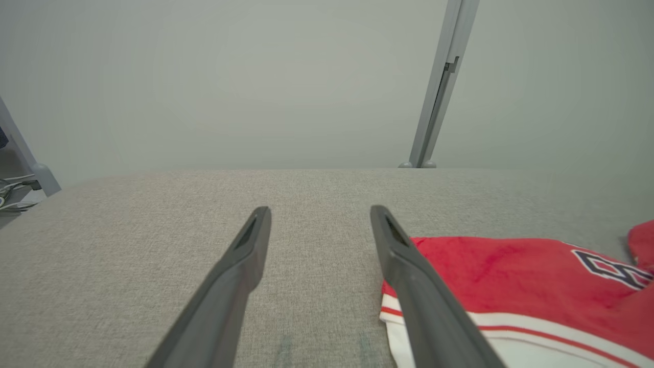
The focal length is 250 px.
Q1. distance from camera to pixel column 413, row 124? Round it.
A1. 63 centimetres

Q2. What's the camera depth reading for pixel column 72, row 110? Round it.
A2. 54 centimetres

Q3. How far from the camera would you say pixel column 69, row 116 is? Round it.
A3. 54 centimetres

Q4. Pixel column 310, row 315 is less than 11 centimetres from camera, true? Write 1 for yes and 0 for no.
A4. 0

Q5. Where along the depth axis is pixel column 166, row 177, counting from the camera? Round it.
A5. 34 centimetres

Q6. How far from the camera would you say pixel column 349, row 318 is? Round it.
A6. 17 centimetres

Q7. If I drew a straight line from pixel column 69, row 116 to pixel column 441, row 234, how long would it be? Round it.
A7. 79 centimetres

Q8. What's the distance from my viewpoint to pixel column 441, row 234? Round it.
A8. 24 centimetres

